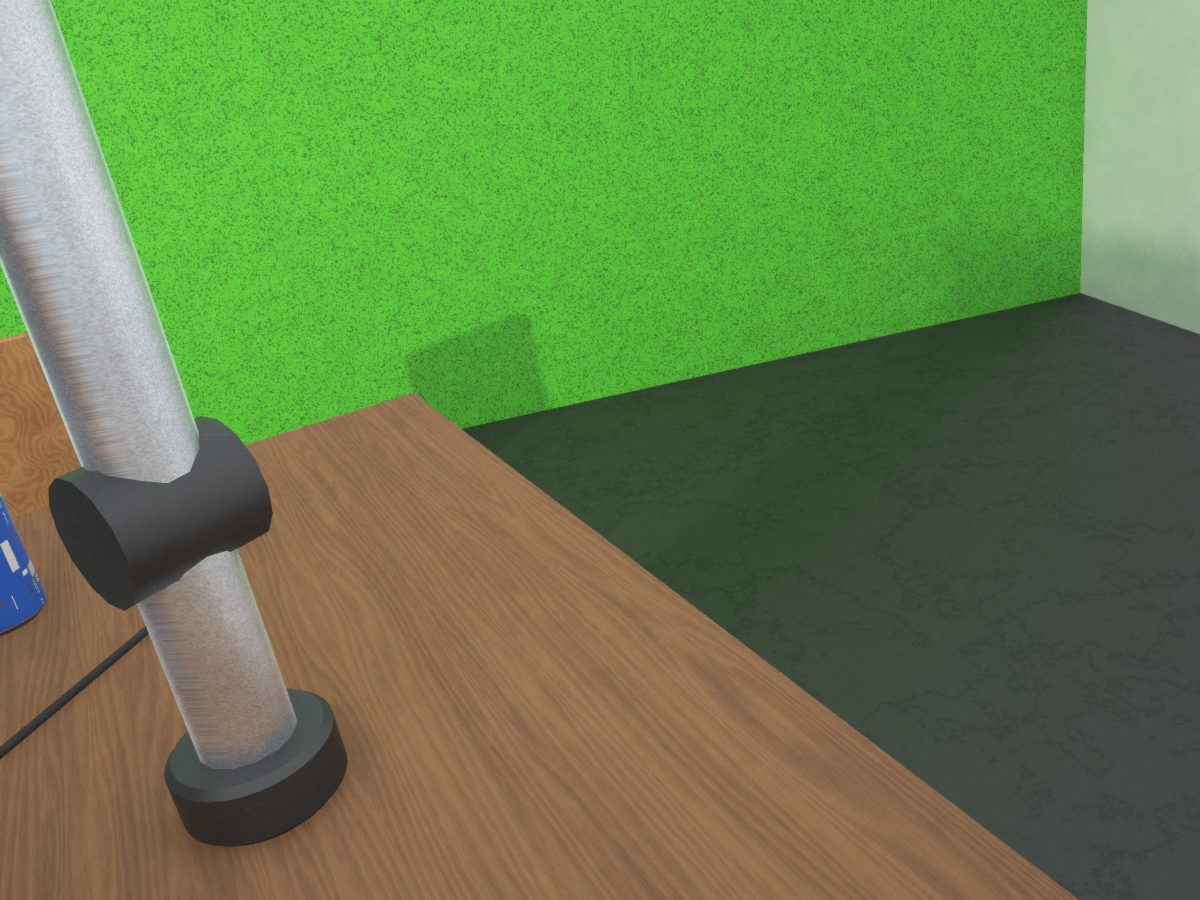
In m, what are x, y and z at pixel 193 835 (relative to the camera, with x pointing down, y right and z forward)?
(0.185, -0.195, 0.481)

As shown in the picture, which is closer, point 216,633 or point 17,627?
point 216,633

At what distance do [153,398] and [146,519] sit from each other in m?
0.05

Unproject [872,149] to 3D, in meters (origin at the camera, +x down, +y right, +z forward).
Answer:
(-0.946, 0.858, 3.150)

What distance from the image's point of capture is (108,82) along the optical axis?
2701 millimetres

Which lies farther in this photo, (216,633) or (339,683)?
(339,683)

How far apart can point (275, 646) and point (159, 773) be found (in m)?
0.12

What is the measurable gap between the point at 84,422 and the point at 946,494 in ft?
7.07

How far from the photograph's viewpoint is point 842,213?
3.21m

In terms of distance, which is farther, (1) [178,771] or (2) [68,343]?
(1) [178,771]

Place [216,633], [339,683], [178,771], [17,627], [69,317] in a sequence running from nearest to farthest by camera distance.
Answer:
[69,317] < [216,633] < [178,771] < [339,683] < [17,627]

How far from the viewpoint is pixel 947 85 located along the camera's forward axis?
3.12 meters

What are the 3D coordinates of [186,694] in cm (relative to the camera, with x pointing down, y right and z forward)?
(11.3, -19.1, 46.2)

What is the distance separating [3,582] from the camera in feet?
2.32

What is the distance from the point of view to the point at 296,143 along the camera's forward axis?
111.82 inches

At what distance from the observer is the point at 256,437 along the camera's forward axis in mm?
3124

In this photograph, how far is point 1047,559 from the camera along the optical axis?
78.66 inches

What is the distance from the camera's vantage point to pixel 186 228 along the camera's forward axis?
286.8 cm

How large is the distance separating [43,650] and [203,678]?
0.31m

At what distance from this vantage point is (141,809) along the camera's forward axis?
1.689ft

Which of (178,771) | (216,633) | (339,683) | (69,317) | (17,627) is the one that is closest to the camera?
(69,317)

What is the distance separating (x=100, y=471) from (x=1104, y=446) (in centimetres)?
243.6

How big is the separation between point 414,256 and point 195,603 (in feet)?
8.78
